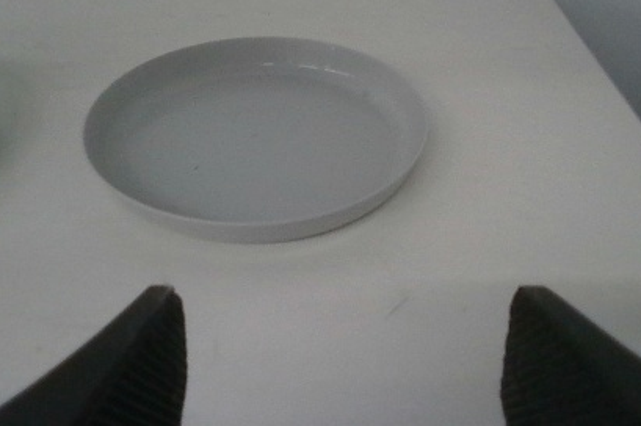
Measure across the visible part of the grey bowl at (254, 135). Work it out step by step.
True size: about 18.3 cm
Opposite edges: (83, 140), (427, 140)
Size in the image = 427 - 83 = 344 px
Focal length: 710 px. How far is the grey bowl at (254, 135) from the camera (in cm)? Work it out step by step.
Depth = focal length * true size / size in the image = 710 * 18.3 / 344 = 37.8 cm
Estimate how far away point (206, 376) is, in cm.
28.1
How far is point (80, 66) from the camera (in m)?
0.481
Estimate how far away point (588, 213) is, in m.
0.356
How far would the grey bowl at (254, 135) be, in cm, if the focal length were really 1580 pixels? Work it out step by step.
Depth = focal length * true size / size in the image = 1580 * 18.3 / 344 = 84.1 cm
